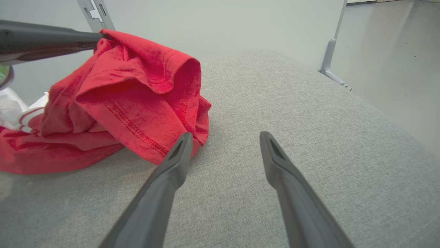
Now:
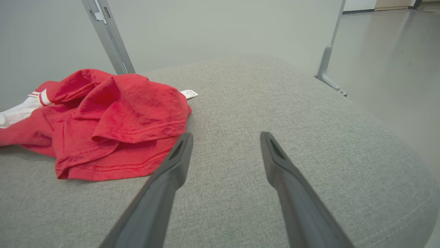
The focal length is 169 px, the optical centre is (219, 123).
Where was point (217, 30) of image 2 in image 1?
[217, 25]
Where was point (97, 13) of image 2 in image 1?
[92, 11]
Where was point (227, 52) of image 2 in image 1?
[227, 48]
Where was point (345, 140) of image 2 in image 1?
[358, 143]
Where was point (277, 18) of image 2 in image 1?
[279, 11]
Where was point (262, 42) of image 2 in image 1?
[263, 37]
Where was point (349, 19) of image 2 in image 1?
[351, 12]
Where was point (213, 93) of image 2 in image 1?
[215, 93]
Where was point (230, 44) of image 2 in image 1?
[231, 40]
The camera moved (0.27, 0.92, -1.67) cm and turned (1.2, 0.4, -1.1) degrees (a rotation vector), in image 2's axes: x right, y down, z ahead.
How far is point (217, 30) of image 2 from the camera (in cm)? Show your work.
Match in image 1: (217, 25)
Lens distortion: small
With the camera's turn undone = (217, 25) rotated by (-1.2, -0.4, 1.1) degrees = (218, 30)
Shift in x = 218 - 217 = 1 px, too small to triangulate
Estimated depth ≈ 69.8 cm
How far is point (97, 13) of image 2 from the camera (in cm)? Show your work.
Match in image 1: (92, 11)
Lens distortion: too large to triangulate
Estimated depth ≈ 56.2 cm
